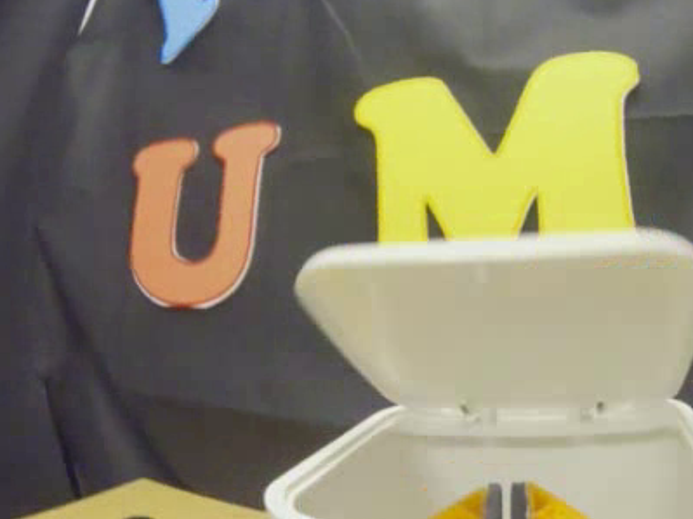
**More than 50 centimetres between the camera and pixel (363, 139)?
[A] No
[B] Yes**
[B]

**Give the depth of pixel (594, 381) relative to the camera.
[A] 28.2 centimetres
[B] 97.7 centimetres
[C] 15.1 centimetres
[D] 52.5 centimetres**
[A]

**What's the camera depth reading for pixel (91, 509)?
[A] 37.9 centimetres
[B] 73.1 centimetres
[C] 19.7 centimetres**
[B]

**Estimate the distance from the camera to pixel (412, 108).
[A] 129.4 centimetres
[B] 64.8 centimetres
[C] 258.8 centimetres**
[B]

**How far does pixel (157, 214) lie from the point of view of this shot?
[A] 29.2 centimetres
[B] 17.0 centimetres
[C] 50.2 centimetres
[D] 86.3 centimetres**
[D]

